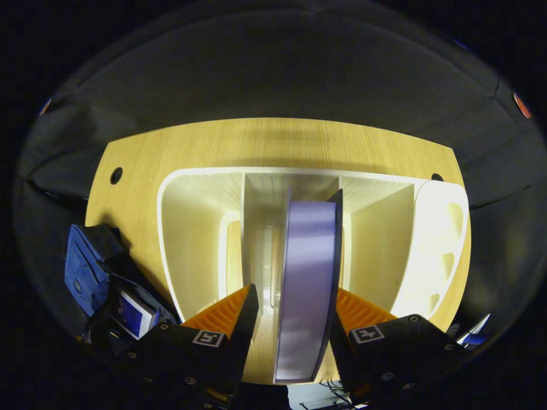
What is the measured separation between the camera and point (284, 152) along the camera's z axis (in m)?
0.33

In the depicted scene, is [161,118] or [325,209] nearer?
[325,209]

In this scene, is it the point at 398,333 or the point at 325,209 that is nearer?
the point at 398,333

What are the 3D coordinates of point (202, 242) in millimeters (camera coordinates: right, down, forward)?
(-96, 56, 235)

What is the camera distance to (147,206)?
1.051 ft

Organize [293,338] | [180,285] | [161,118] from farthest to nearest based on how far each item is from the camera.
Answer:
[161,118]
[180,285]
[293,338]

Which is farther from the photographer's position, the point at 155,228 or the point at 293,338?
the point at 155,228

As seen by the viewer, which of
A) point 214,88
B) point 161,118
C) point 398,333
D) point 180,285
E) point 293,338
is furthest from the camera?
point 161,118

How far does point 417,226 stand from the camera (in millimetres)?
142

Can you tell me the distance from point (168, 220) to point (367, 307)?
18.2 cm

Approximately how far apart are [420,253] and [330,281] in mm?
122

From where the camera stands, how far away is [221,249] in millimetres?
284

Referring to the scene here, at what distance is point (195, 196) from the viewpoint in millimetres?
192

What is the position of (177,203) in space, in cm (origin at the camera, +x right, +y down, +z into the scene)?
(-9.5, -0.4, 16.8)

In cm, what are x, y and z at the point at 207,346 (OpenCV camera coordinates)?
(-3.0, 7.0, 5.5)

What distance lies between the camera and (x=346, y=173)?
13.5 centimetres

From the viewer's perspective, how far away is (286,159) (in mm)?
329

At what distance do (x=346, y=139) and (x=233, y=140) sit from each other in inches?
8.73

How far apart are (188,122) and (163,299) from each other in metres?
0.43

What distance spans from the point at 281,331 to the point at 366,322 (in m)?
0.05

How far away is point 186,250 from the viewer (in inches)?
7.48

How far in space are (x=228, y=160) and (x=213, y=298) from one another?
276 millimetres

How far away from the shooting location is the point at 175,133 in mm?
356
